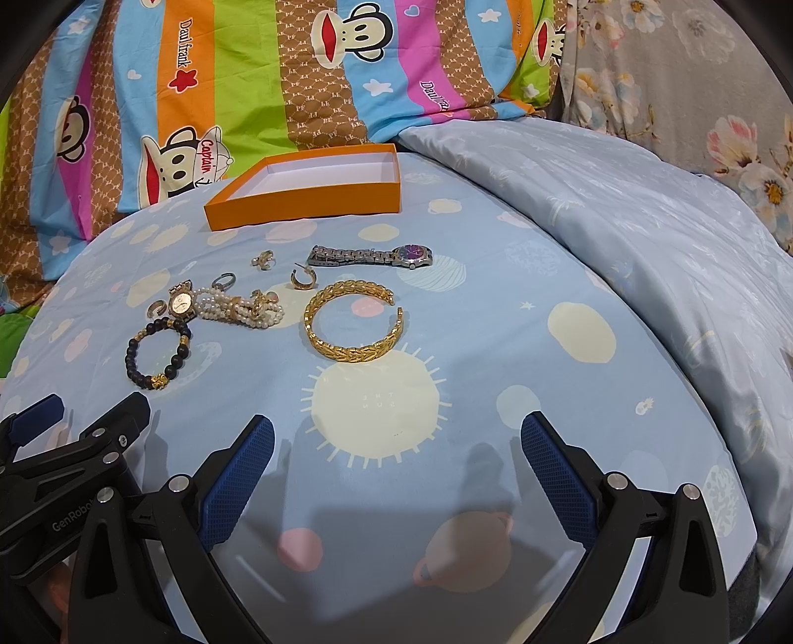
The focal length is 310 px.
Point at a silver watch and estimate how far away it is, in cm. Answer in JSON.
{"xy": [372, 256], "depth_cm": 21.9}
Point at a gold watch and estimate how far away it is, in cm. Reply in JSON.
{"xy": [180, 298], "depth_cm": 18.0}
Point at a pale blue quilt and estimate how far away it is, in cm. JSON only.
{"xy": [620, 223], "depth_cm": 22.7}
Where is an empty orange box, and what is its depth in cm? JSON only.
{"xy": [308, 203], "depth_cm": 26.6}
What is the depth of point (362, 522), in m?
0.105
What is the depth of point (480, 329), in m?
0.175
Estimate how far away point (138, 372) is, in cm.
14.3
